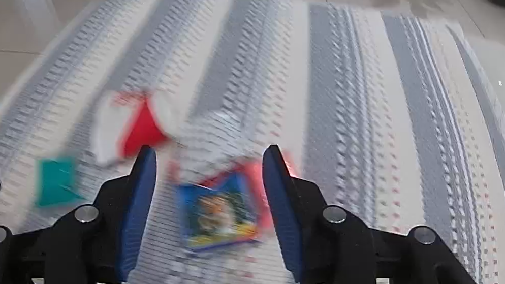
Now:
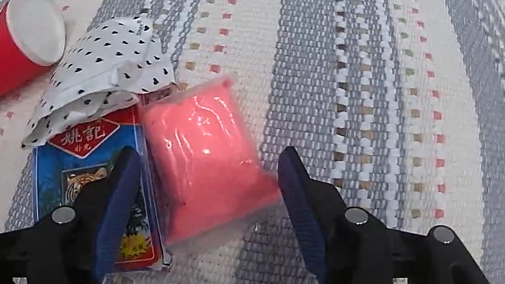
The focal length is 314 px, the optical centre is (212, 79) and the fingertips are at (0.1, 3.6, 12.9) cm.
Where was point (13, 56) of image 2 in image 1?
[152, 130]
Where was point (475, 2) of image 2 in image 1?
[433, 113]
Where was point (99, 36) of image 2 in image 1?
[210, 123]
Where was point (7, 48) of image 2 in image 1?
[148, 124]
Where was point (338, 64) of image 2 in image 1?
[338, 164]
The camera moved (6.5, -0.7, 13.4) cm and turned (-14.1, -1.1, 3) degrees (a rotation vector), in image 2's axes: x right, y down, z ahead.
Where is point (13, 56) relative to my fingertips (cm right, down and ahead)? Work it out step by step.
In image 1: (152, 130)
Lens distortion: too large to triangulate
Depth by eye ≈ 15.5 cm
Right of the camera ≈ -11.5 cm
Down from the camera ≈ -1.3 cm
Offset = (right, down, depth) - fingertips = (-11.5, -1.3, 15.5) - (0.1, 3.6, 12.9) = (-11.6, -4.9, 2.6) cm
Between the fingers? no
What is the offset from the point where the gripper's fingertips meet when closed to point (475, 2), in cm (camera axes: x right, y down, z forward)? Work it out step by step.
In image 1: (433, 113)
Lens distortion: too large to triangulate
Depth by eye ≈ 17.8 cm
Right of the camera ≈ 21.0 cm
Down from the camera ≈ -6.1 cm
Offset = (right, down, depth) - fingertips = (21.0, -6.1, 17.8) - (0.1, 3.6, 12.9) = (20.9, -9.7, 4.9) cm
Between the fingers? no
